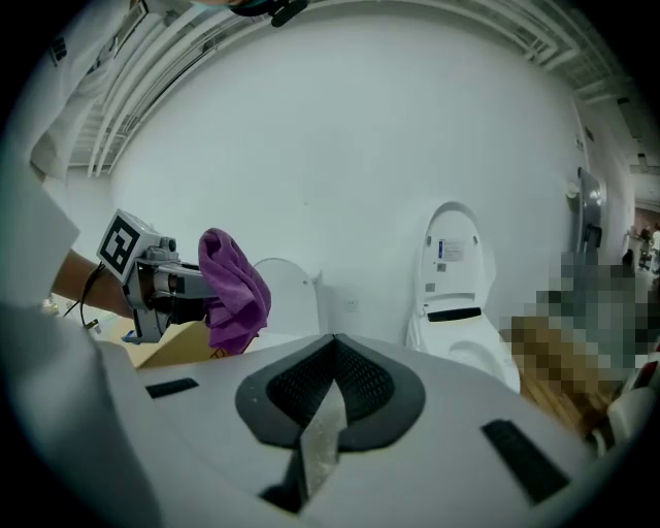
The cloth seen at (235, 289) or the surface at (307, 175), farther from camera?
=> the surface at (307, 175)
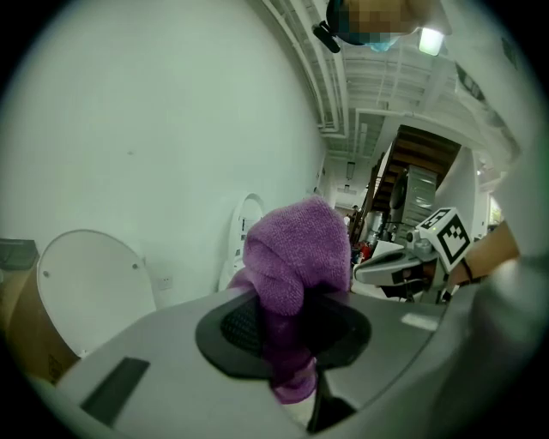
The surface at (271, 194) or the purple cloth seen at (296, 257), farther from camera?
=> the surface at (271, 194)
